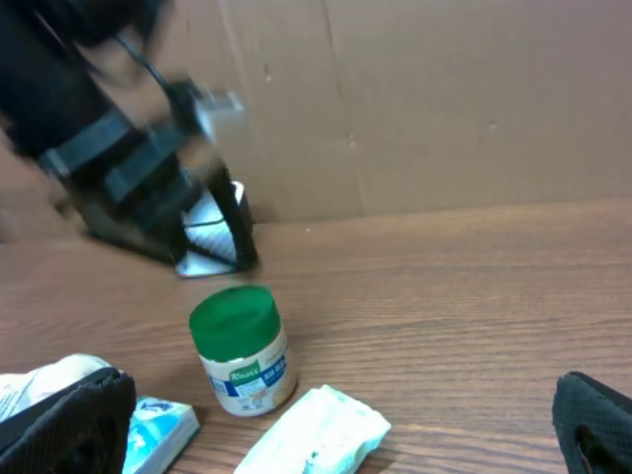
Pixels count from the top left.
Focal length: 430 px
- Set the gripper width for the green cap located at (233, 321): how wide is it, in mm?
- 61 millimetres.
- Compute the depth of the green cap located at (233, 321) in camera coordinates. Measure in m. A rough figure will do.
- 0.31 metres.
